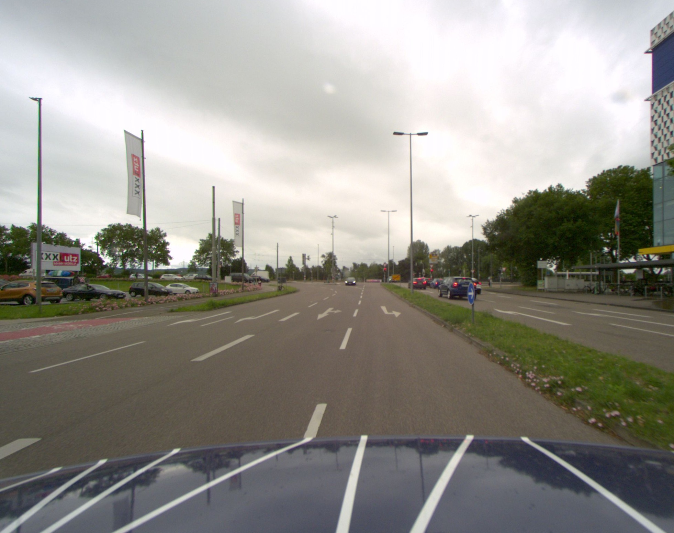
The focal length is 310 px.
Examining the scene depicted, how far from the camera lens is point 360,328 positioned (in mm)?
10238

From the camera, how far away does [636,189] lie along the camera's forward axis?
47.3 m

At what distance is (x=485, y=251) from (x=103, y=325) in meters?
37.1

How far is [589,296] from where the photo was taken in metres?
24.2

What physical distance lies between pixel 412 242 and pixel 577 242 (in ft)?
62.7

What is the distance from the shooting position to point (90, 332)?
12.5 metres

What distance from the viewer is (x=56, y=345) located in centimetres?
1017

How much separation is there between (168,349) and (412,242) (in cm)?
1808

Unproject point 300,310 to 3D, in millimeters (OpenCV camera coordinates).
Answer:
(-1899, 2437, 17446)

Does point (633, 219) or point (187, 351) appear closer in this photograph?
point (187, 351)

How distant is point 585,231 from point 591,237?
0.78 metres

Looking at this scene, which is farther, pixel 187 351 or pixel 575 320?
pixel 575 320

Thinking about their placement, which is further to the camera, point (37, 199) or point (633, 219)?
point (633, 219)

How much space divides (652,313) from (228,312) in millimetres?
22366

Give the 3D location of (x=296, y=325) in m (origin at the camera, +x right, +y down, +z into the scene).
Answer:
(-1.42, 2.21, 11.66)

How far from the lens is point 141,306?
20480 millimetres

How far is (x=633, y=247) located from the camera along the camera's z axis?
151ft

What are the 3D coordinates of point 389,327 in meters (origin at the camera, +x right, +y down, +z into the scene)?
(1.78, 2.03, 10.20)

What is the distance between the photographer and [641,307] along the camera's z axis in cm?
1596

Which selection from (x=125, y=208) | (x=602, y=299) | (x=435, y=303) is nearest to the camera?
(x=435, y=303)

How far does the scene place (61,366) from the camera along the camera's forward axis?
7357 millimetres

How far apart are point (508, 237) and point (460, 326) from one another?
97.2 ft

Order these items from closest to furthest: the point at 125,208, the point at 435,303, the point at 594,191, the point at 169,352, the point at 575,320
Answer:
the point at 169,352, the point at 575,320, the point at 435,303, the point at 125,208, the point at 594,191
